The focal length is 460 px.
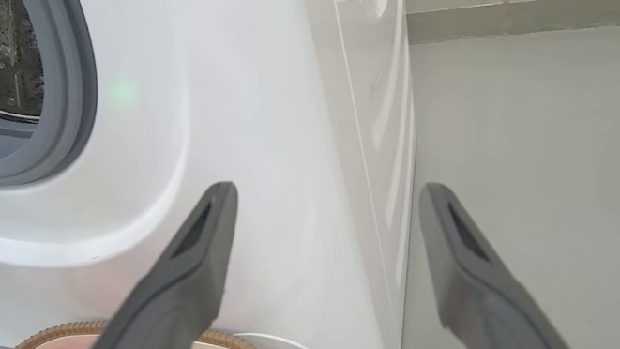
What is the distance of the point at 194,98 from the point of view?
0.853ft

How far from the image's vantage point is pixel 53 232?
425 millimetres

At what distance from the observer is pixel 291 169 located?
0.925 ft

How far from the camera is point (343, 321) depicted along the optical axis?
39.2 centimetres

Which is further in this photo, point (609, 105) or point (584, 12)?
point (584, 12)

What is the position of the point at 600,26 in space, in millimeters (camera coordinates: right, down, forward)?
(641, -326, 988)

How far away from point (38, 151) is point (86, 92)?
0.08m

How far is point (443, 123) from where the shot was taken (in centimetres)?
85.7

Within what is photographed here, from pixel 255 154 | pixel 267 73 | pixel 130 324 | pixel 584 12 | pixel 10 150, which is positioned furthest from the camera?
pixel 584 12

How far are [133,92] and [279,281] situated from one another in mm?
182

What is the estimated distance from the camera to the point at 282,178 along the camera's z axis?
289mm

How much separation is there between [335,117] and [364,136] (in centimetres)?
7.0

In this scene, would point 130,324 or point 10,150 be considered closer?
point 130,324

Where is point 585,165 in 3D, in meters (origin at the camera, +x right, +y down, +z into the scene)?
(0.426, -0.013, 0.703)

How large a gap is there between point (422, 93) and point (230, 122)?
0.74 meters

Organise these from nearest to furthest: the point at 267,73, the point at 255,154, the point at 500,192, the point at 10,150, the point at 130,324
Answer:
the point at 130,324 < the point at 267,73 < the point at 255,154 < the point at 10,150 < the point at 500,192

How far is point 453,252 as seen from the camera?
0.283 ft

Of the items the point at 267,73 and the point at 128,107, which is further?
the point at 128,107

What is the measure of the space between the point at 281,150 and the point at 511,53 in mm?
885

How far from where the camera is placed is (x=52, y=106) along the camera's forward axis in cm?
31.0

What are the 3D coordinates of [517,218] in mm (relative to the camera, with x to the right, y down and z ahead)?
(296, 63, 657)

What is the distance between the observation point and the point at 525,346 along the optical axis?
0.07 metres
